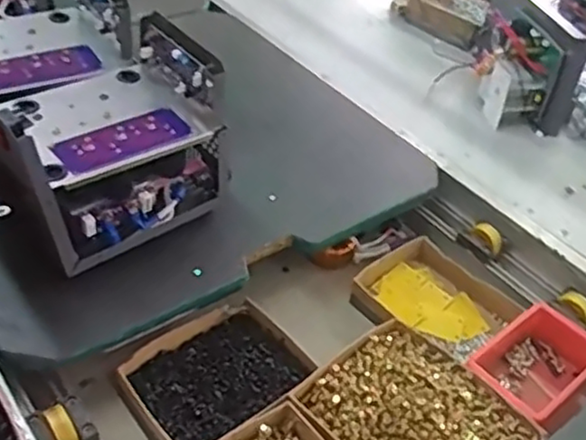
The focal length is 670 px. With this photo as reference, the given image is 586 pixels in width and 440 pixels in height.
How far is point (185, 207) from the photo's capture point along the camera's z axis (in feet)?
2.575

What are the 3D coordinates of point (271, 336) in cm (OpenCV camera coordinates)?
(-2.4, 13.0, 75.5)

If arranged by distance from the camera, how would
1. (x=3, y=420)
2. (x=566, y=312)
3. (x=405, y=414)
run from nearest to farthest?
(x=3, y=420) → (x=405, y=414) → (x=566, y=312)

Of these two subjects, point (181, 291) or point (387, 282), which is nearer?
point (181, 291)

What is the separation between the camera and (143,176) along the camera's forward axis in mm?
741

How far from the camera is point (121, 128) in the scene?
71.0 centimetres

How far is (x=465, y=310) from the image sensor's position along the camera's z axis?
833mm

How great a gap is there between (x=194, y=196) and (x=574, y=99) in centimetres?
61.2

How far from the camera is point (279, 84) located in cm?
101.4

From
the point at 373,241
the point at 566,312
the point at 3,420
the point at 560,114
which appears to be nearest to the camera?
the point at 3,420

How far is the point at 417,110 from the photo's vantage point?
1.074 m

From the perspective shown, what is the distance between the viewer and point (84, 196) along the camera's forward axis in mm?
702

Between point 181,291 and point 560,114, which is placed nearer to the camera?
point 181,291

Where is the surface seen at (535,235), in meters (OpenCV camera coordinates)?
(0.312, 0.020, 0.851)

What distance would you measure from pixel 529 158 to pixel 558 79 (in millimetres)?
129

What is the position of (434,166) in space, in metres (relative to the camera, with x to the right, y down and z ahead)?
(0.194, -0.074, 0.912)

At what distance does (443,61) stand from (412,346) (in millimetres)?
600

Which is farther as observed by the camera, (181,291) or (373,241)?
(373,241)

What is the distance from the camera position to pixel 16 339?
0.662m

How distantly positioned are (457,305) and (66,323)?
1.504 feet

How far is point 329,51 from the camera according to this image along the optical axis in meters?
1.223

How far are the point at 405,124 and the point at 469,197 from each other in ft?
0.628

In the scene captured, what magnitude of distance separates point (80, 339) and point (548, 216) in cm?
59.4
